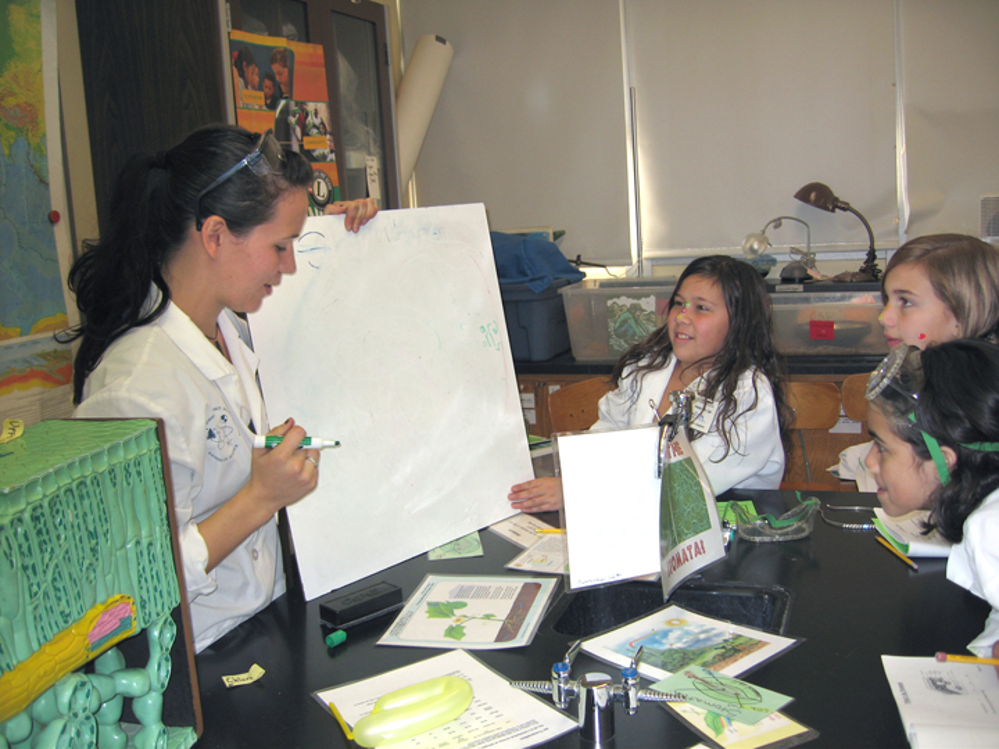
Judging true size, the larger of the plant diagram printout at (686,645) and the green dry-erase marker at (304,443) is the plant diagram printout.
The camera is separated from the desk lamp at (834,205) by 3.1 meters.
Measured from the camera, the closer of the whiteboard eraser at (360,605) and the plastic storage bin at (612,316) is the whiteboard eraser.
